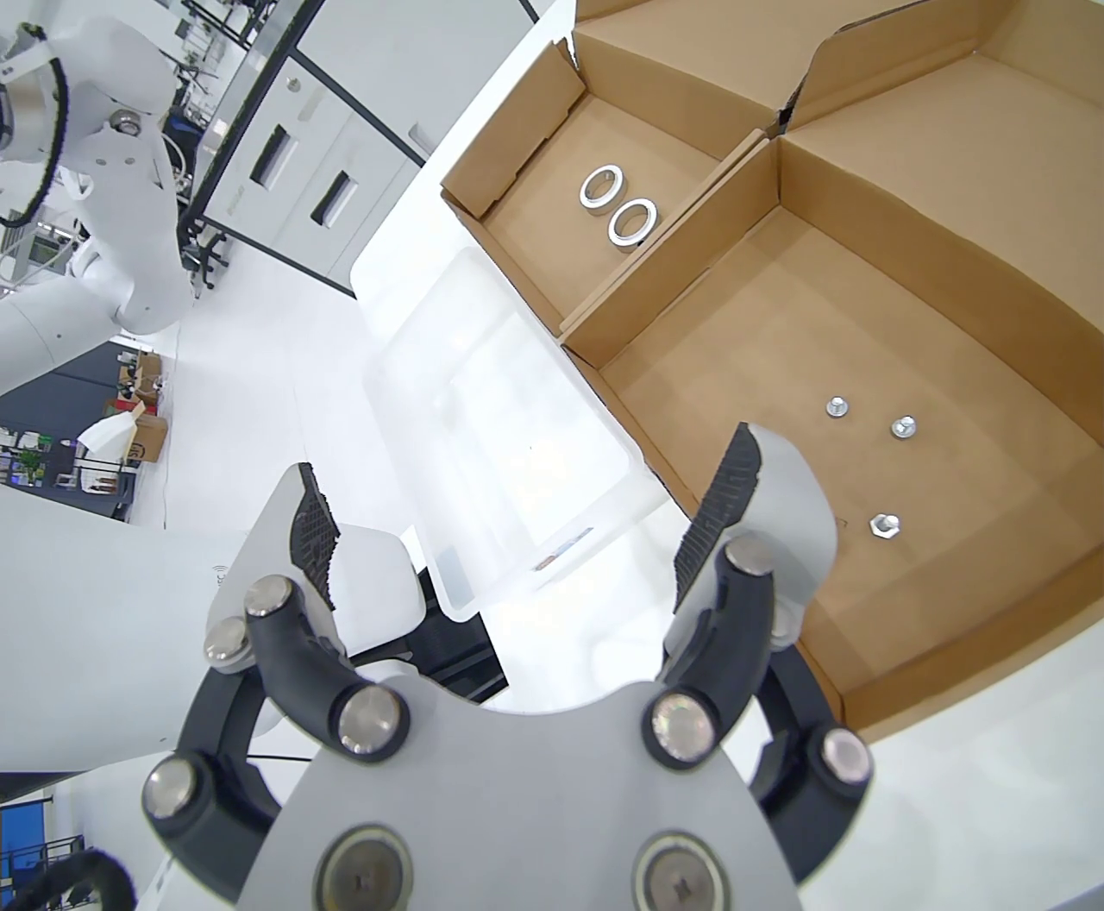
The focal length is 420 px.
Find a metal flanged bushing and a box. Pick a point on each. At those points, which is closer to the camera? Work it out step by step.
Metal flanged bushing: at (638, 207), depth ≈ 40.0 cm
Box: at (151, 431), depth ≈ 360.0 cm
Comparison: 40.0 < 360.0
Closer to the camera: metal flanged bushing
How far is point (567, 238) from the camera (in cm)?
45.8
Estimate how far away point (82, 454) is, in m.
3.329
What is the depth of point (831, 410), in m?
0.277
